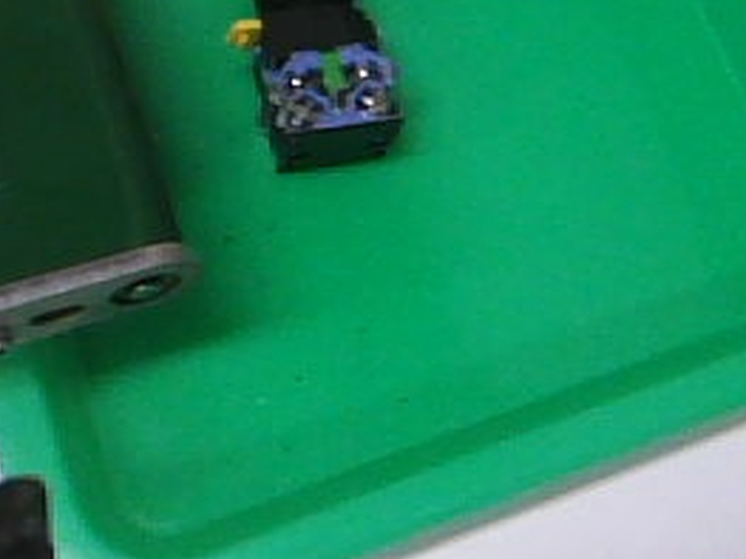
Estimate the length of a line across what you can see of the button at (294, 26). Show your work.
Real size ≈ 3.6 cm
Endpoints: (237, 42), (363, 9)
Size in the image = √((363 − 237)² + (42 − 9)²) = 130 px
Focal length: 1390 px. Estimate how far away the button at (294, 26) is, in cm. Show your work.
Distance = focal length × real size ÷ size in the image = 1390 × 3.6 ÷ 130 = 38.5 cm
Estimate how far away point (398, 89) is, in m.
0.411
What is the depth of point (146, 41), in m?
0.400
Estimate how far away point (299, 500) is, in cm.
34.2
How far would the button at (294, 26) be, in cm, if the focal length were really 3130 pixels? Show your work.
Distance = focal length × real size ÷ size in the image = 3130 × 3.6 ÷ 130 = 86.7 cm
